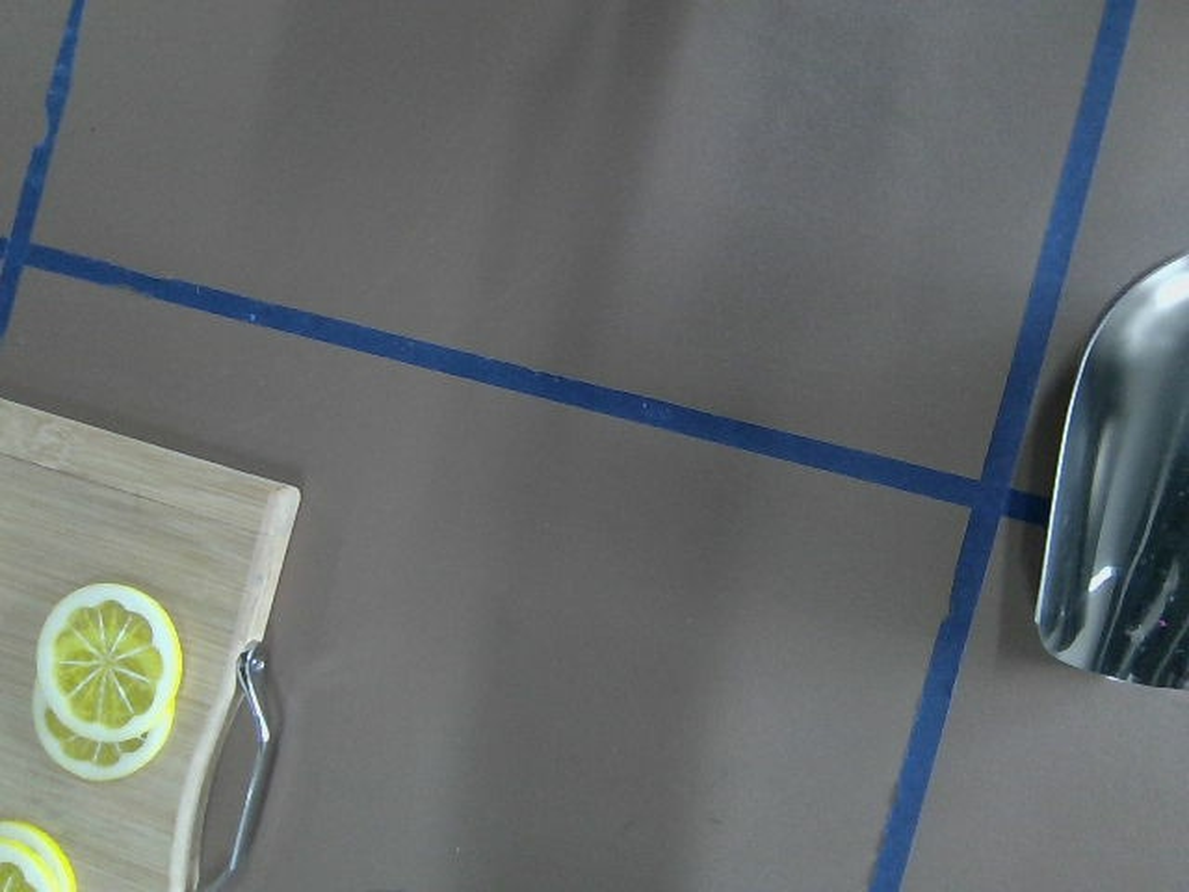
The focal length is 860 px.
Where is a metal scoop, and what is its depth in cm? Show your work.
Location: (1111, 608)
Endpoints: (1111, 305), (1111, 677)
Apparent size = 677 − 305 = 372 px
True size ≈ 12.6 cm
Depth = focal length × true size / apparent size = 860 × 12.6 / 372 = 29.1 cm
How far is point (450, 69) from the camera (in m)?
0.339
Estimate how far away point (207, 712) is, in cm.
32.9
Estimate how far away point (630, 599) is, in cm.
32.3
